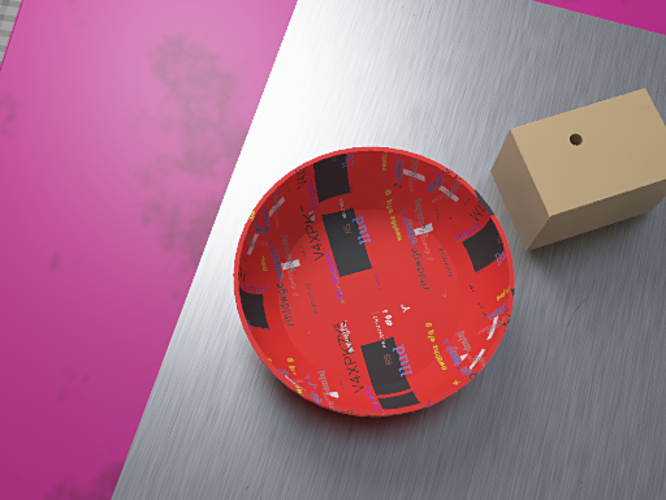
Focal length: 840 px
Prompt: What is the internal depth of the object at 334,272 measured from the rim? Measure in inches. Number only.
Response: 1.4

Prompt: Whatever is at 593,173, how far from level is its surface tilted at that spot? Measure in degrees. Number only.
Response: 0

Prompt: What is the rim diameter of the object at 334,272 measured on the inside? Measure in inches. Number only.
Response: 5.2

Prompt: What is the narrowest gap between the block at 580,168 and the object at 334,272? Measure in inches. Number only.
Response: 0.8

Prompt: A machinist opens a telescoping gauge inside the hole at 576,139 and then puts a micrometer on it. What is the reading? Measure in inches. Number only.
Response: 0.3

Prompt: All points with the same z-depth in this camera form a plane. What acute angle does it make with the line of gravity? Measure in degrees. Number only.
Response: 71

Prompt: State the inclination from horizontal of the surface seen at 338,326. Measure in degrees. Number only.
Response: 0

